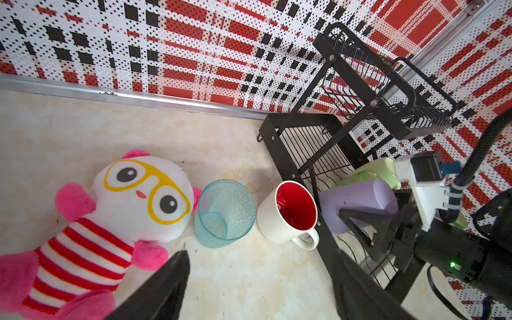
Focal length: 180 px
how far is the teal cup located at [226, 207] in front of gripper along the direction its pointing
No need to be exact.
The teal cup located at [226, 207] is 0.17 m ahead.
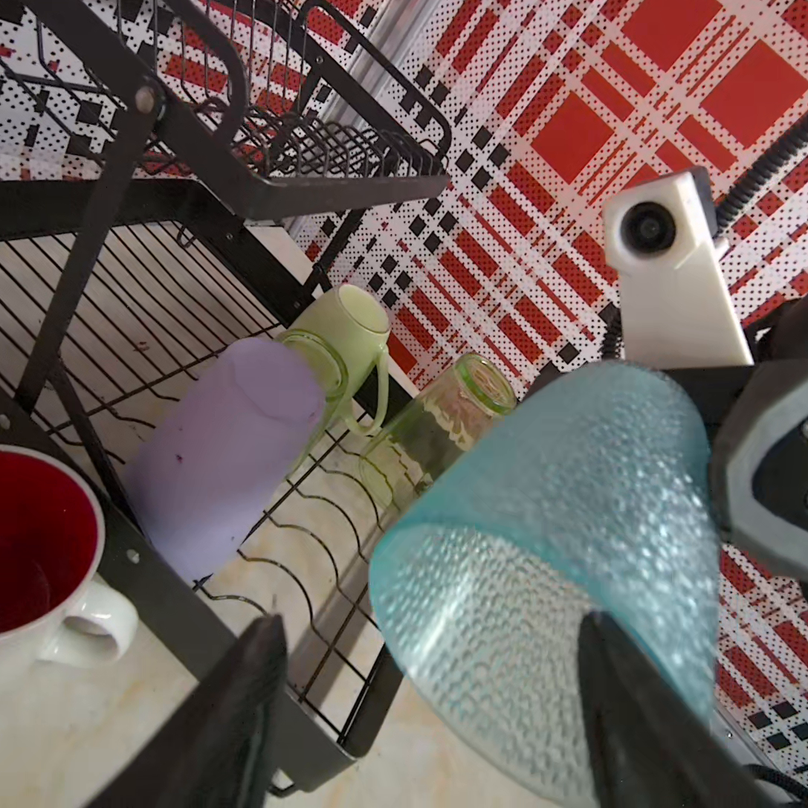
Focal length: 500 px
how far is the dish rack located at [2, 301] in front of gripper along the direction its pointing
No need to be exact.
The dish rack located at [2, 301] is 0.27 m ahead.
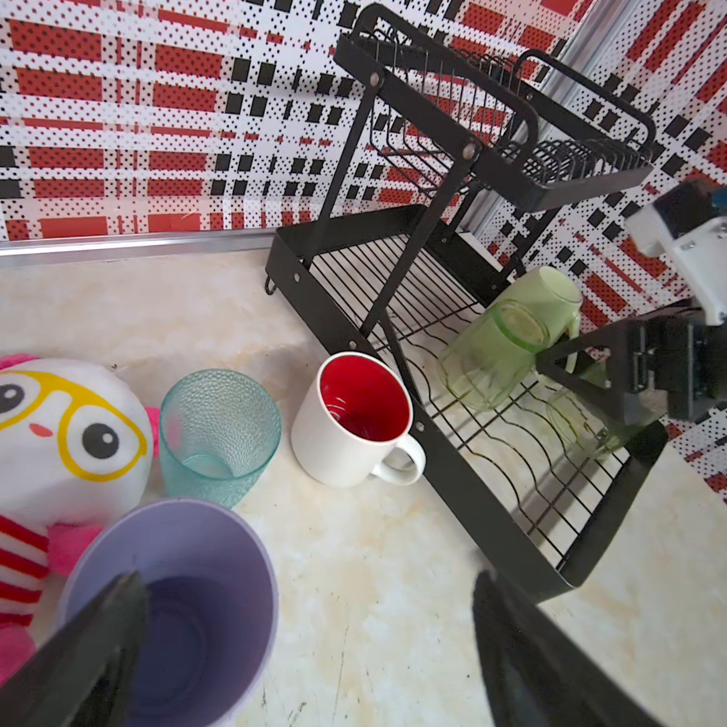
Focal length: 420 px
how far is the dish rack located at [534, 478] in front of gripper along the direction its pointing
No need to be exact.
The dish rack located at [534, 478] is 0.28 m ahead.
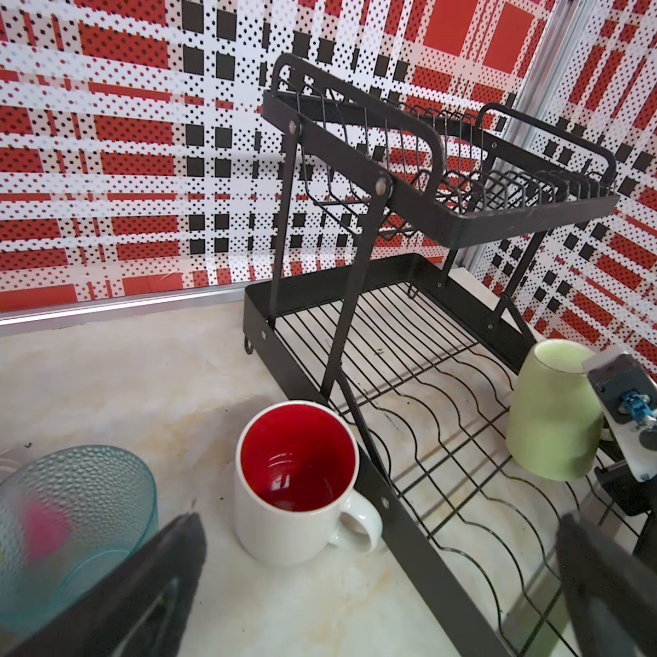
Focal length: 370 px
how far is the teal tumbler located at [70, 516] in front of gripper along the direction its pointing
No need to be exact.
The teal tumbler located at [70, 516] is 0.09 m ahead.
